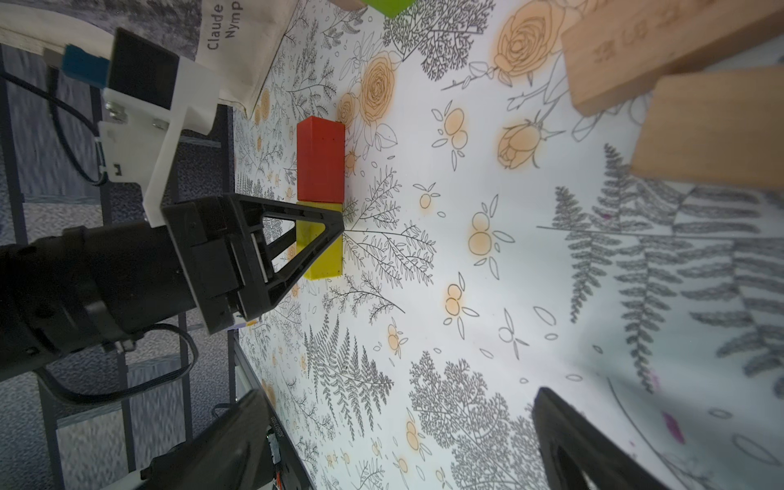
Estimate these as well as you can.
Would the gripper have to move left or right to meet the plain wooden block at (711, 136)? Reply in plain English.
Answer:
In the photo, the plain wooden block at (711, 136) is found to the right of the gripper.
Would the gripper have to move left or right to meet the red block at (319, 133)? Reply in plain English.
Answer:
In the photo, the red block at (319, 133) is found to the left of the gripper.
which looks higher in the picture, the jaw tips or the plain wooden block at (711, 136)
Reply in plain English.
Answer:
In the picture, the plain wooden block at (711, 136) appears higher than the jaw tips.
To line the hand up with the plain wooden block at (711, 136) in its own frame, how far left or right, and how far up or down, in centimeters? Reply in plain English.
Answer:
To line the gripper up with the plain wooden block at (711, 136) in its own frame, it should move 7.9 centimeters to the right and 8.0 centimeters up.
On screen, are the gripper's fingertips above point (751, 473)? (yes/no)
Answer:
Yes.
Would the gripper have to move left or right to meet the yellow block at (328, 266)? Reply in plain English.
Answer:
In the photo, the yellow block at (328, 266) is found to the left of the gripper.
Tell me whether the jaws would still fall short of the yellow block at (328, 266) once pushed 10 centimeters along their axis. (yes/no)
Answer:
yes
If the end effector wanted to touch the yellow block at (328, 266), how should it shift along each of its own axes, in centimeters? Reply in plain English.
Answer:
In the end effector's own frame, reaching the yellow block at (328, 266) takes a move of 5.8 centimeters to the left, 2.8 centimeters down and 13.5 centimeters forward.
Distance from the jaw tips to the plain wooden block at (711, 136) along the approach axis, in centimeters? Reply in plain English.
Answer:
The forward distance from the fingertips along the gripper's pointing direction to the plain wooden block at (711, 136) is 1.1 centimeters.
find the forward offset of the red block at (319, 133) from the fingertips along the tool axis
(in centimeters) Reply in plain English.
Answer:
The axial distance from the jaws to the red block at (319, 133) is 16.3 centimeters.
